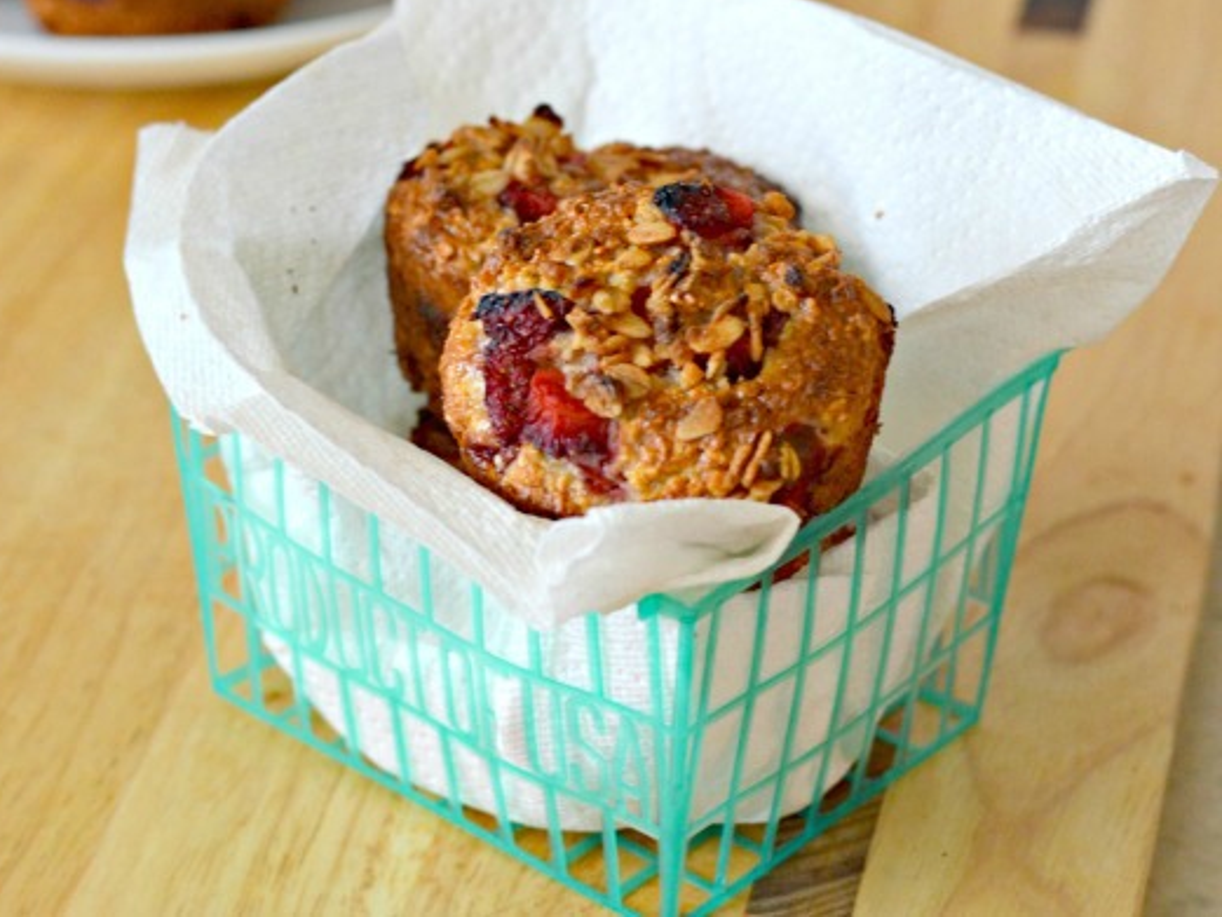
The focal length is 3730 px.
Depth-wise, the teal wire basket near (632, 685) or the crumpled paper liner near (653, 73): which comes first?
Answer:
teal wire basket
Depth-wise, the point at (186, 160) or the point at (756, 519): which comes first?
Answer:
point at (756, 519)
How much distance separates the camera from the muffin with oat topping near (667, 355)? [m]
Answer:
0.547
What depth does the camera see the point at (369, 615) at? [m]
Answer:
0.590
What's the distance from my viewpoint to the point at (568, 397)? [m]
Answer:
0.545
